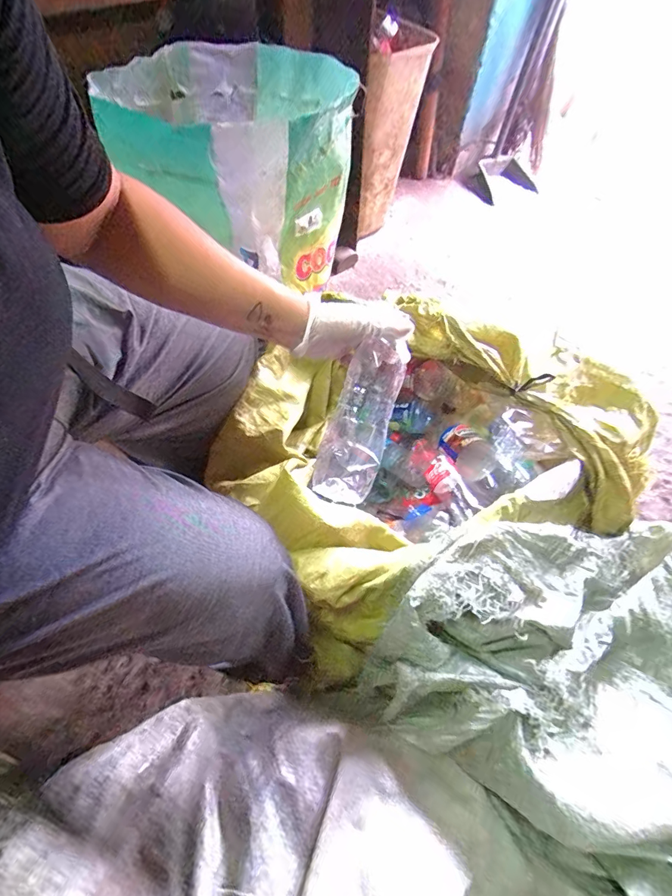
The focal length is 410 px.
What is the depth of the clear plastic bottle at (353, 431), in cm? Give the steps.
Edges: (383, 335), (335, 503)
Actual size ≈ 19.7 cm
Size in the image = sqrt((383 - 335)^2 + (503 - 335)^2) = 175 px
Distance from the camera = focal length * actual size / size in the image = 410 * 19.7 / 175 = 46.2 cm
